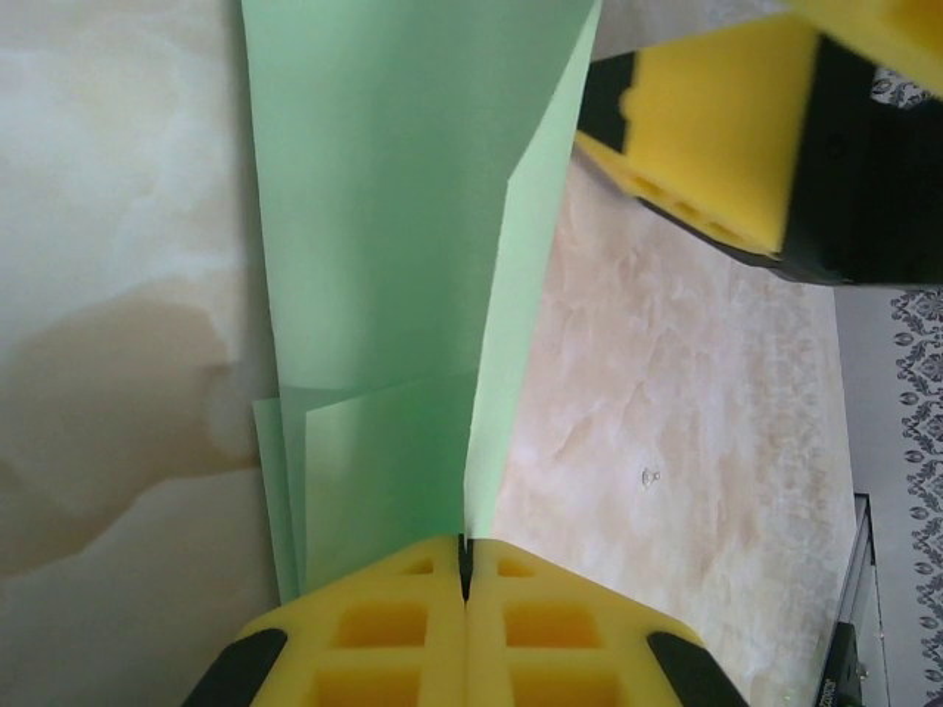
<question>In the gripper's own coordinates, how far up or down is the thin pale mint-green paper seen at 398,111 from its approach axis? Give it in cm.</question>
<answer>6.7 cm up</answer>
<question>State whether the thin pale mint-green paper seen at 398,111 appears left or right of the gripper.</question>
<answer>left</answer>
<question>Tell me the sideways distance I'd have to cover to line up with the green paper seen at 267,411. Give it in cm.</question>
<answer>3.0 cm left</answer>
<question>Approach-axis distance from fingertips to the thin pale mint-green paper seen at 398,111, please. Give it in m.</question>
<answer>0.023 m</answer>
